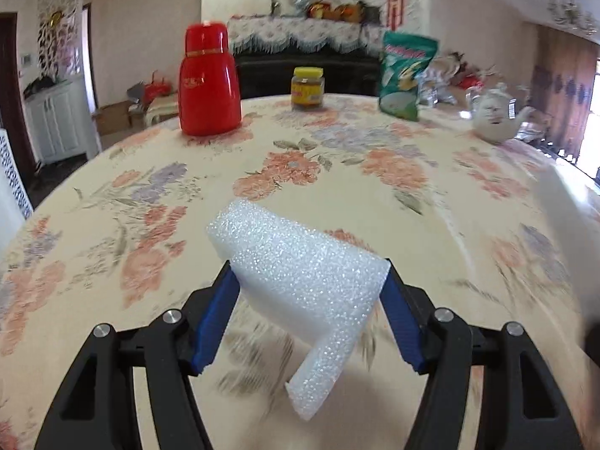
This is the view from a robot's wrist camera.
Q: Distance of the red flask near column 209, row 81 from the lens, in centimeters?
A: 43.7 centimeters
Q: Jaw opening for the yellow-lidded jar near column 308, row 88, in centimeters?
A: 8.6 centimeters
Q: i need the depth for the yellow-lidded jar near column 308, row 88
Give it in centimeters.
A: 61.8 centimeters
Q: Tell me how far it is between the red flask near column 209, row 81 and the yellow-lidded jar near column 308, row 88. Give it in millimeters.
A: 267 millimeters
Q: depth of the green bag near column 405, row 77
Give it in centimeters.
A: 59.1 centimeters
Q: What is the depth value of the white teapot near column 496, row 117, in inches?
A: 20.6 inches
